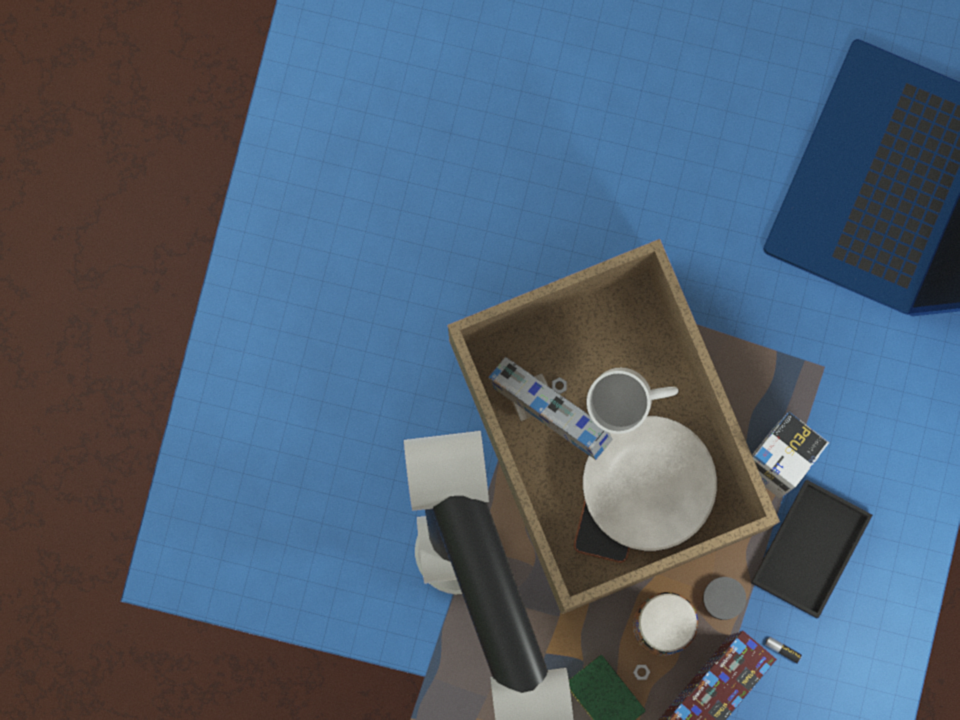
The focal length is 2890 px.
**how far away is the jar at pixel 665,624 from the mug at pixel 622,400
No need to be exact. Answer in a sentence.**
The segment joining the mug at pixel 622,400 and the jar at pixel 665,624 has a length of 30 centimetres.

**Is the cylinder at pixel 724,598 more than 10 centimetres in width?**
No.

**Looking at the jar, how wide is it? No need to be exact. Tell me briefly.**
The jar is roughly 9 centimetres across.

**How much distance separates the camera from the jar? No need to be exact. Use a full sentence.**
The camera's distance to the jar comes out to 376 centimetres.

